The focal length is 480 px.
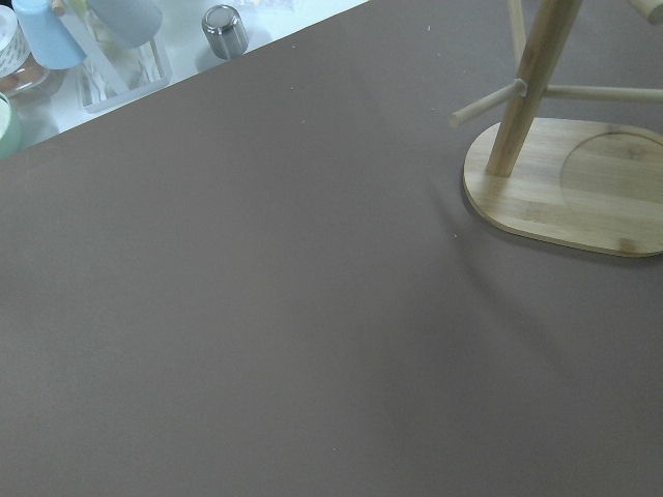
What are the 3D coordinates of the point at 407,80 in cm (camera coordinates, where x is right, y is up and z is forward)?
(8.5, 19.2, 54.0)

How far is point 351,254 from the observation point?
46.9cm

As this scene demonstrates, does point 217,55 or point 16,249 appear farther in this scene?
point 217,55

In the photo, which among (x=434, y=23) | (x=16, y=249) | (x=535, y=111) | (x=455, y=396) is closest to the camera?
(x=535, y=111)

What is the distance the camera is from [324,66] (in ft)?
1.843

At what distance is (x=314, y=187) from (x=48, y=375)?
316mm

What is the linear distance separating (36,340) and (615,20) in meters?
0.705

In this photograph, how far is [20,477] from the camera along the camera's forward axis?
42.6 centimetres

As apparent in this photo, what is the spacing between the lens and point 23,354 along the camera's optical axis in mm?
471

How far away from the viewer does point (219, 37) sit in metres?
0.695

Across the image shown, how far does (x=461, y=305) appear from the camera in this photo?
0.437 m

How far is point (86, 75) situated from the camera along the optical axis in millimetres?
737

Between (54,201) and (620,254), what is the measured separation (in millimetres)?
581

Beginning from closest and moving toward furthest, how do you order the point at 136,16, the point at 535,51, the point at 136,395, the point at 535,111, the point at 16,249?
the point at 535,51
the point at 535,111
the point at 136,395
the point at 16,249
the point at 136,16

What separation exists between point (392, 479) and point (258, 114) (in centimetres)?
39.8

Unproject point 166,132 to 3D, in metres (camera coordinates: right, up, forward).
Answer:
(-0.190, 0.137, 0.554)

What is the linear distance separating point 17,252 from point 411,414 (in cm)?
44.3

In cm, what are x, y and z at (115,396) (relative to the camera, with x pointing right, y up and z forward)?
(-20.0, -13.4, 44.4)

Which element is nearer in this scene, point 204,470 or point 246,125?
point 204,470

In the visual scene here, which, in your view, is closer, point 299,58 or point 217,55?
point 299,58

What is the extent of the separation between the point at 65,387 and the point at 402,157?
1.307 ft

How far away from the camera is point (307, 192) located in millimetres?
501

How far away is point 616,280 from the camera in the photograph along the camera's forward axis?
0.428 meters
